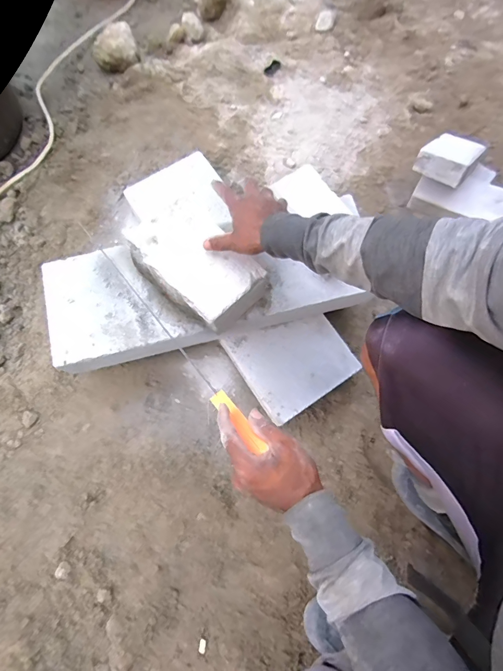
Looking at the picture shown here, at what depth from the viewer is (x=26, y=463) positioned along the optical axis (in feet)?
2.337

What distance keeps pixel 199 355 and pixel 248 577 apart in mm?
421

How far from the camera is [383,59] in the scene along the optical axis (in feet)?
3.371

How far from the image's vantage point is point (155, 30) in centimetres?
117.4

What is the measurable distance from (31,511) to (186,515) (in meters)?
0.301

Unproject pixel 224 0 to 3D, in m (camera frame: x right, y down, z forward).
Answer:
(-0.088, -1.075, 1.134)

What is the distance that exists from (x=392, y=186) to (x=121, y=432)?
859mm

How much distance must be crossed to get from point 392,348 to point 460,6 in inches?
53.16

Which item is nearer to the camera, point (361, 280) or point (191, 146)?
point (361, 280)

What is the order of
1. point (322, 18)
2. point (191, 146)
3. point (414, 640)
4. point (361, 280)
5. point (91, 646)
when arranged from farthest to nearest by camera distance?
point (322, 18) → point (191, 146) → point (91, 646) → point (361, 280) → point (414, 640)

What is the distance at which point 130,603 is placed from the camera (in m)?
0.633

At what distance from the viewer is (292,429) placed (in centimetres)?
70.9

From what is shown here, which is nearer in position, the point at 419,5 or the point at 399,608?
the point at 399,608

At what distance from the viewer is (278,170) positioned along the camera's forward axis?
2.939 ft

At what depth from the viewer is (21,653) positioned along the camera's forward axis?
598 millimetres

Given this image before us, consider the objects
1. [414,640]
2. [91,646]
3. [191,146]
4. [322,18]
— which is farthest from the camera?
[322,18]

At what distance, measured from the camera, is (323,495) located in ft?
1.232

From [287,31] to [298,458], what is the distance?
1292 mm

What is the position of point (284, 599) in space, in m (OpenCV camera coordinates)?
(0.055, 0.448, 0.601)

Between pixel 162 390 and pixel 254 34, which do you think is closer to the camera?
pixel 162 390

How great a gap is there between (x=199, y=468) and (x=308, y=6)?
138.5 cm

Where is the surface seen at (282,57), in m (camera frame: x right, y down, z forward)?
(0.092, -0.822, 1.046)

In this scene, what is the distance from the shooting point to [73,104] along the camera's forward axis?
1053 mm
